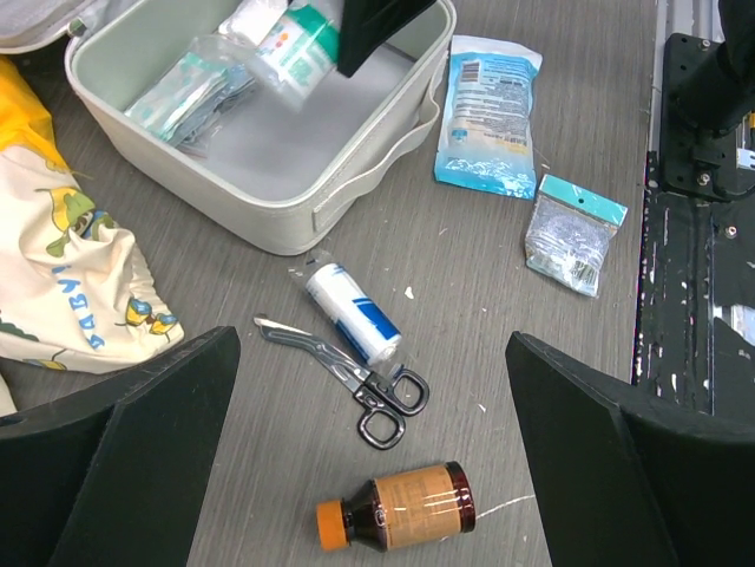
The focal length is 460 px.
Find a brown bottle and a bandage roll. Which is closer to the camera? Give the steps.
Brown bottle: at (426, 504), depth ≈ 28.8 cm
Bandage roll: at (355, 313), depth ≈ 34.1 cm
Compare the depths: 28.8 < 34.1
Closer: brown bottle
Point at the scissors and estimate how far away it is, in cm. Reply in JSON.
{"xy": [368, 386], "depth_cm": 34.9}
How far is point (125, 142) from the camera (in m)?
0.349
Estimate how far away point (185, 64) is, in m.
0.409
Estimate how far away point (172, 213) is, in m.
0.391
